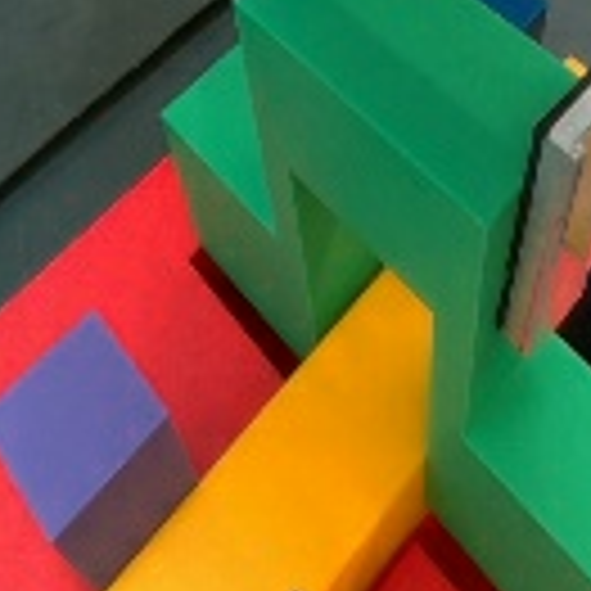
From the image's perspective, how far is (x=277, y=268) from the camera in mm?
196

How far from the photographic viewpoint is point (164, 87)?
0.353 m

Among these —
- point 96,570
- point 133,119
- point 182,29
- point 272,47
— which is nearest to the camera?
point 272,47

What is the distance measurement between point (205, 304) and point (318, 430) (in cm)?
6.8

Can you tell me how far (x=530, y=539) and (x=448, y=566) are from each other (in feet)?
0.174

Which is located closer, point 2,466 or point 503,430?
point 503,430

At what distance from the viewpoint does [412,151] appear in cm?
11.8

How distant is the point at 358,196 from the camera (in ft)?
0.453

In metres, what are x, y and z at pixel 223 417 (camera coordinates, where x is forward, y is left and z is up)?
(0.213, 0.021, -0.027)

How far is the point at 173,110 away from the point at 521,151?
0.122m

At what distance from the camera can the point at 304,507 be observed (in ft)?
0.552

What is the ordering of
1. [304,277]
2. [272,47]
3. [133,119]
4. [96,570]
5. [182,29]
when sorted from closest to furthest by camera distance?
[272,47]
[96,570]
[304,277]
[133,119]
[182,29]

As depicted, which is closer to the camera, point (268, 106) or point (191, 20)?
point (268, 106)

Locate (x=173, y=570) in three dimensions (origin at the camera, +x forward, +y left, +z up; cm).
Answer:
(16.5, 2.8, -4.8)

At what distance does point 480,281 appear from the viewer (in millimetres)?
117

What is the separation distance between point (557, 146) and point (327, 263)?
9.2cm

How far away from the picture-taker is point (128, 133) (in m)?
0.343

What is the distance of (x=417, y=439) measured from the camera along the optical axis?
0.173m

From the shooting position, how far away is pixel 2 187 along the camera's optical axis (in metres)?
0.337

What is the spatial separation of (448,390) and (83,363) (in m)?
0.080

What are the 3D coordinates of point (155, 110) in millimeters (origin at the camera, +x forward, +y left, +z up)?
(348, 66, 66)

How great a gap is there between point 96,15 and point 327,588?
0.253 metres

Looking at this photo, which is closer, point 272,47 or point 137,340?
point 272,47
